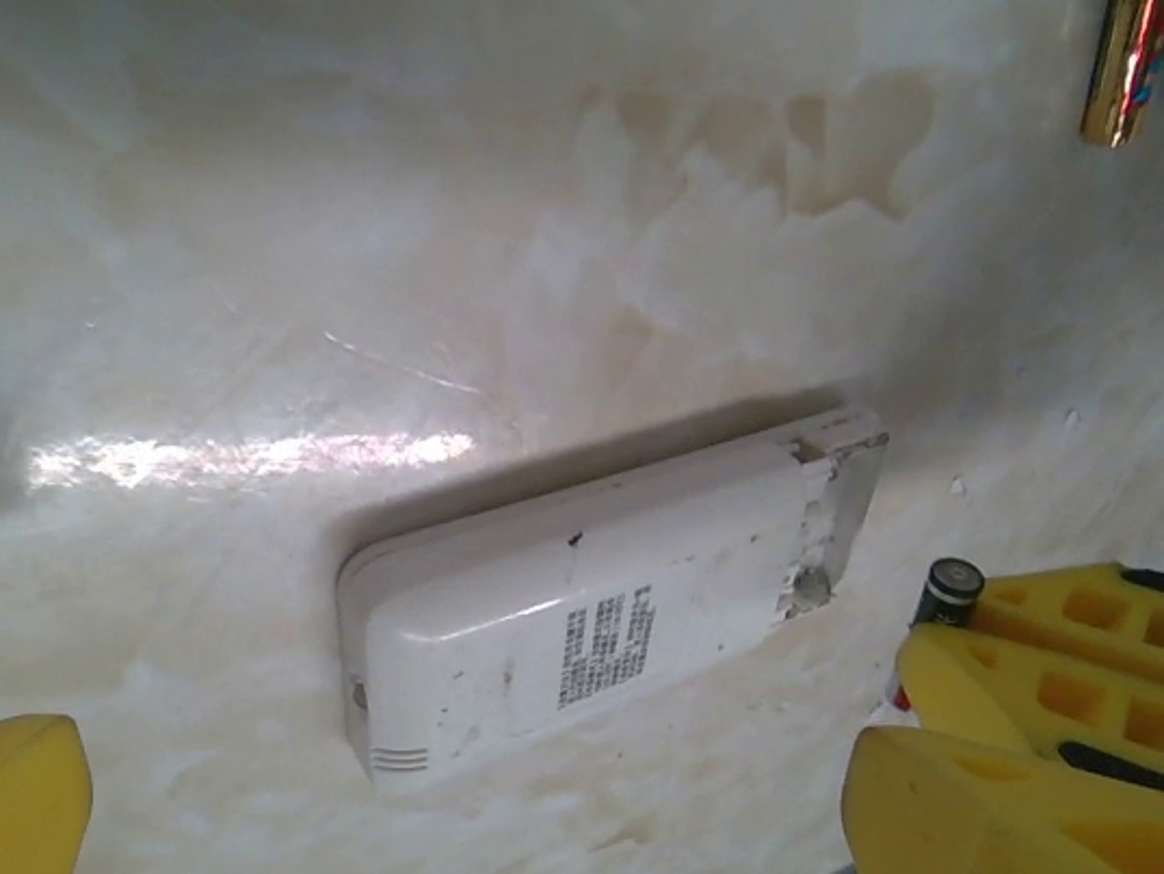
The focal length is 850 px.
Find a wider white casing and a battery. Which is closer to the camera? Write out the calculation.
Wider white casing: pixel (524, 617), depth ≈ 14.5 cm
Battery: pixel (953, 587), depth ≈ 17.3 cm
Compare the depths: 14.5 < 17.3
Closer to the camera: wider white casing
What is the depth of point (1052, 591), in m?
0.17
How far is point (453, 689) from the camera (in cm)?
14.5
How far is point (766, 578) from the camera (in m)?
0.18
